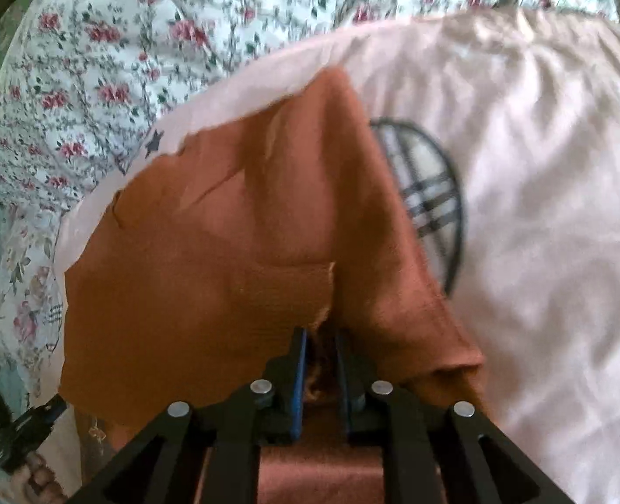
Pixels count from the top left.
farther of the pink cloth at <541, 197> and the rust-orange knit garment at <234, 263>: the rust-orange knit garment
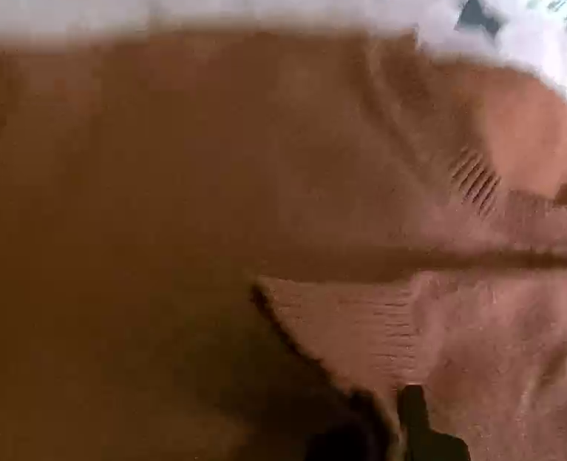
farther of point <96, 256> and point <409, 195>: point <409, 195>
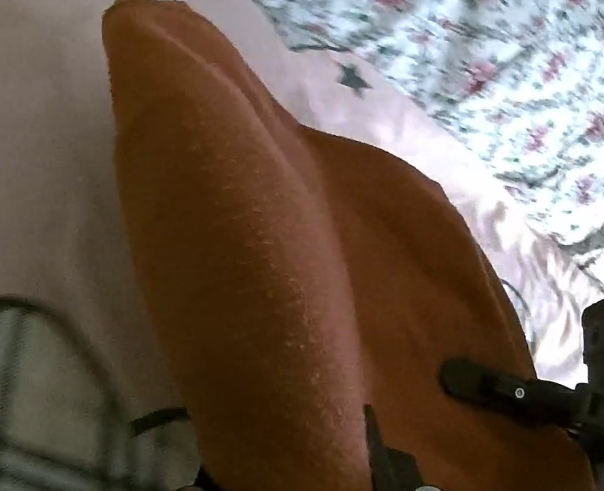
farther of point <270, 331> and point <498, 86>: point <498, 86>
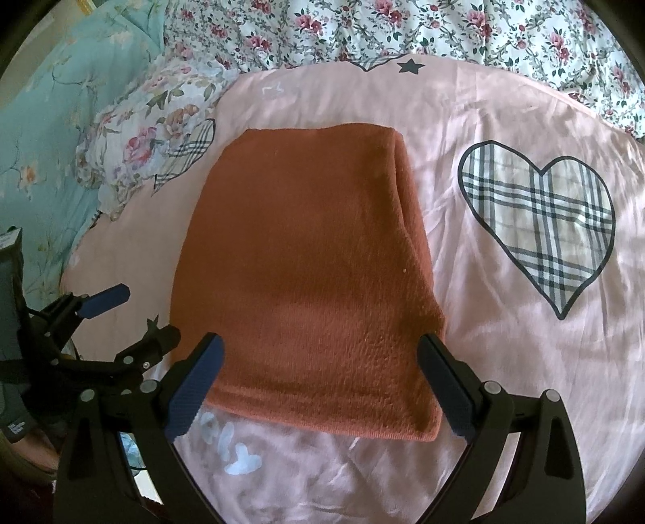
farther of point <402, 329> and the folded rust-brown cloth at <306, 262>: the folded rust-brown cloth at <306, 262>
